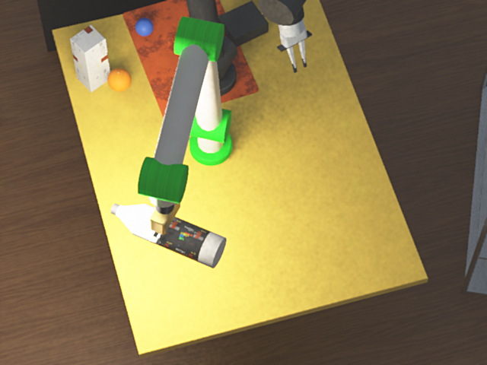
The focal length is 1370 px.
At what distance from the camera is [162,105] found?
4160mm

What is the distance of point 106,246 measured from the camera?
4.612 m

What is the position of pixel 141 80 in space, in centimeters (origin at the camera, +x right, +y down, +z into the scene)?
(-31.4, -31.4, 420.6)

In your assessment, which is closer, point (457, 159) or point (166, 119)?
point (166, 119)

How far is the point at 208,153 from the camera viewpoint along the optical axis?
404.0cm

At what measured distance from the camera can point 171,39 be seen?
14.038 ft

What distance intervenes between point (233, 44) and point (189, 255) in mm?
832

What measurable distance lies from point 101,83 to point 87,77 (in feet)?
0.265

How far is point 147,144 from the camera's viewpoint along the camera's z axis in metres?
4.093

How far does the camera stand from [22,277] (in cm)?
455.5

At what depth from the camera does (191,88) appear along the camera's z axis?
3399 millimetres

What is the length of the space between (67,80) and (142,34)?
0.276 metres

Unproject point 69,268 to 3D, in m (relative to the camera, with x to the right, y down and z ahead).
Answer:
(-0.580, 0.288, 4.571)

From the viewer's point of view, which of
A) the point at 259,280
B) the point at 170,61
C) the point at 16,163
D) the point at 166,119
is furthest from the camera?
the point at 16,163

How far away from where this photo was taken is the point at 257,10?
427.7 centimetres

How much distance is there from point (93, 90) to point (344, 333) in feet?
3.739
